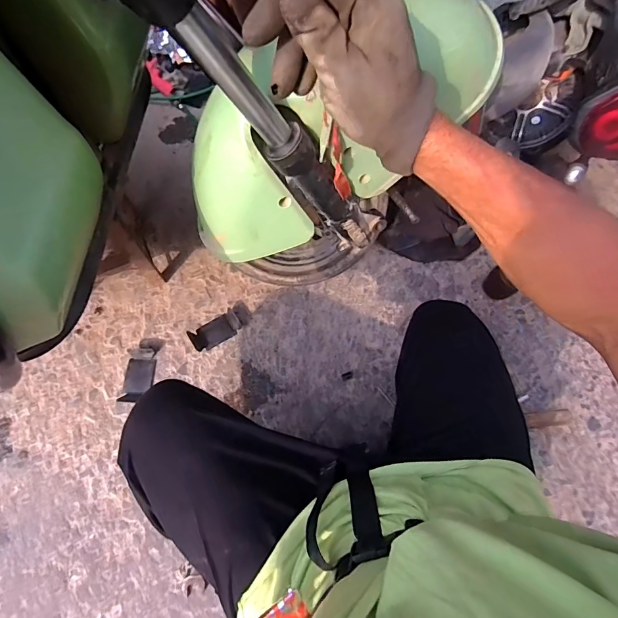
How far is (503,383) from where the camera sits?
643mm

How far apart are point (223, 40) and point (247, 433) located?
466 millimetres

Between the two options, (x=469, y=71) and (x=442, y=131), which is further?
(x=469, y=71)

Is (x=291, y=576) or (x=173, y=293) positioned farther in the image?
(x=173, y=293)

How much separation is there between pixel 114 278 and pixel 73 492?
1.530 feet

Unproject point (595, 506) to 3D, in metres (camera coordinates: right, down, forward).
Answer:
(0.589, 0.406, 0.821)

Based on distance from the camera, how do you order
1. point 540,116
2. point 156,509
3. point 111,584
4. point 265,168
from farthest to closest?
1. point 540,116
2. point 111,584
3. point 156,509
4. point 265,168

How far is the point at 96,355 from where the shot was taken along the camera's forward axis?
0.891 metres

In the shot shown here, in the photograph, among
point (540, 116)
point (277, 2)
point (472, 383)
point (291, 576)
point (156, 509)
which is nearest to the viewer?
point (277, 2)

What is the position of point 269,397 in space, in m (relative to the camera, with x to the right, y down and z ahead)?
(-0.085, 0.192, 0.868)

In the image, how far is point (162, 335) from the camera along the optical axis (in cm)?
90.4

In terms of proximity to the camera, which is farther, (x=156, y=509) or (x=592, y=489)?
(x=592, y=489)

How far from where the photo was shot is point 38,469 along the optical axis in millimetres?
805

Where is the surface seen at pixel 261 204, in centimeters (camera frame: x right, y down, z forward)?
(-5.3, -11.7, 44.8)

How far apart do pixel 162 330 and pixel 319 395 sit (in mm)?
386

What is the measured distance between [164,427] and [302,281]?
1.486 feet

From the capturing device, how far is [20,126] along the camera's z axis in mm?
315

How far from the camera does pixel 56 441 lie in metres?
0.828

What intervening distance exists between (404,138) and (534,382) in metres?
0.831

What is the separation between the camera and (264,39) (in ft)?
0.835

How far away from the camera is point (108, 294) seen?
3.058 feet

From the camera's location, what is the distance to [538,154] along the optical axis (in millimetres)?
1037

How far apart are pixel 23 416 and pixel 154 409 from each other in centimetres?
48.0
